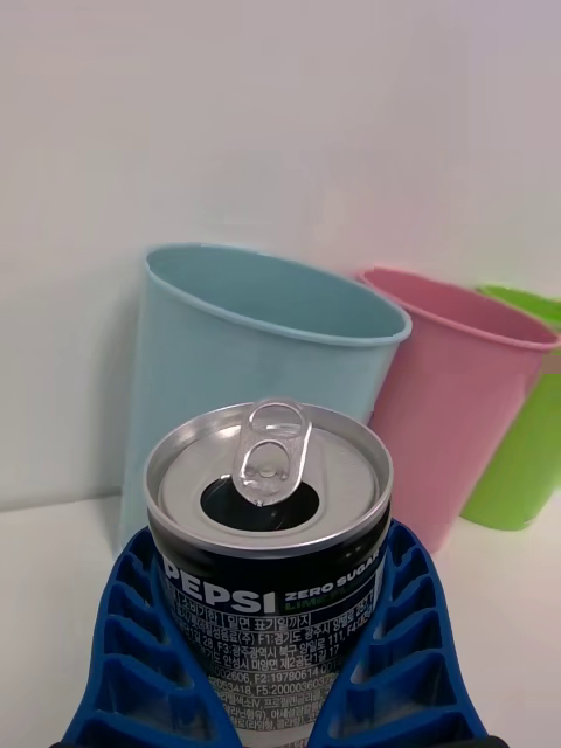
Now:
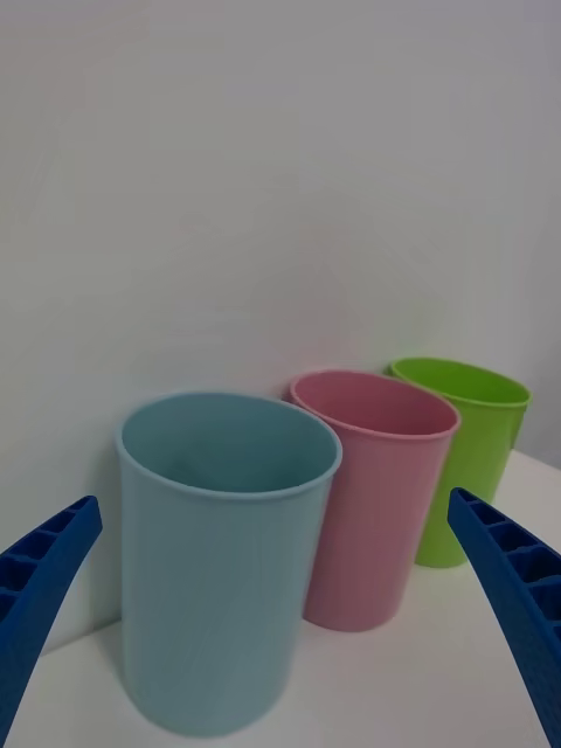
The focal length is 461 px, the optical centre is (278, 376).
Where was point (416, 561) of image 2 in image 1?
[460, 513]
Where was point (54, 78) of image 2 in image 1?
out of view
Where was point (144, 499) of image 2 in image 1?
[157, 322]
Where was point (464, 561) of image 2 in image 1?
[516, 526]
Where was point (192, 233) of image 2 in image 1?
[275, 29]
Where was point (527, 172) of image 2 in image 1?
out of view
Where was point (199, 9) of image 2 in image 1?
out of view
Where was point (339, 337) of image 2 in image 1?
[426, 231]
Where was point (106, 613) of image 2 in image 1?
[109, 481]
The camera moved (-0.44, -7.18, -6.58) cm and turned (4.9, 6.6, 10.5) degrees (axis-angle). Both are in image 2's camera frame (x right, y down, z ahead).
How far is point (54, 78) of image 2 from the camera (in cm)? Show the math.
Match in image 1: out of view, so can't triangulate
Depth ≈ 28.2 cm
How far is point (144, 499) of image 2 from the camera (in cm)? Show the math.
Match in image 1: (157, 322)
Lens distortion: small
Corrected for the turn = (157, 322) rotated by (-4.9, -6.6, -10.5) degrees = (95, 389)
Shift in y = 389 - 499 = -110 px
Pixels from centre = 389 - 376 = 13 px
Depth = (focal length · move down - pixels from centre · move ahead) / shift = (461 · (-7.18) - 13 · (-6.58)) / (-110) = (-3309.98 - (-85.54)) / (-110) = -3224.44 / (-110) = 29.3 cm
